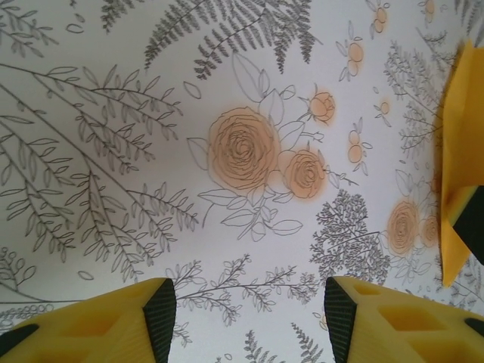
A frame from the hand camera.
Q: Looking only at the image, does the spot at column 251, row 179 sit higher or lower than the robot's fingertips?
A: Higher.
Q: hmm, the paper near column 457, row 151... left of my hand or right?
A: Right.
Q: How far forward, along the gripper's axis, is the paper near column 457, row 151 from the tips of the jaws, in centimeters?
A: 16.3 cm.
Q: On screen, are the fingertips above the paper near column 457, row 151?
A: No.
